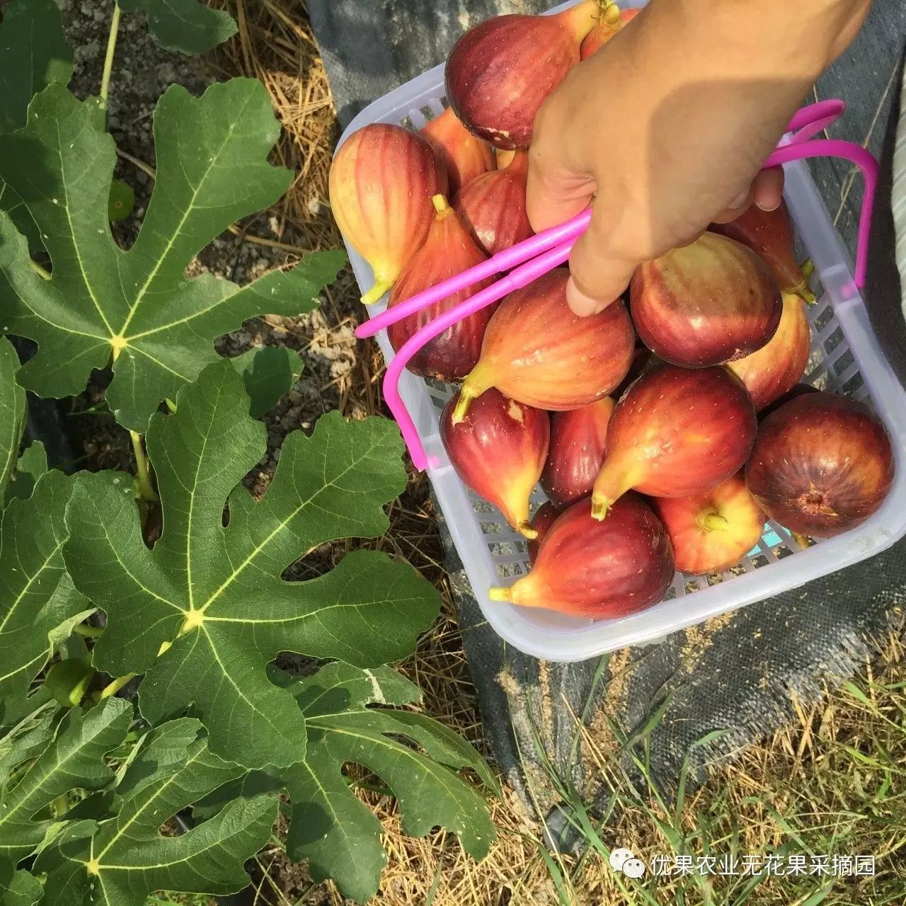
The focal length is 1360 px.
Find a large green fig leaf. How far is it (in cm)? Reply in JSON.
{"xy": [245, 567], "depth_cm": 62.4}
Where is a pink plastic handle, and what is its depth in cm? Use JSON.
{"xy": [563, 253], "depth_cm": 57.7}
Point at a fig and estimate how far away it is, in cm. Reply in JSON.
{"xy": [597, 563], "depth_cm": 63.1}
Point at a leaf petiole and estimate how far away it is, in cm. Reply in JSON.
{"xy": [142, 469], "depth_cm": 72.4}
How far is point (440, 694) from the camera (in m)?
0.851
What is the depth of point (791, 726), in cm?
81.8
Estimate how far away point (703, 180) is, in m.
0.494
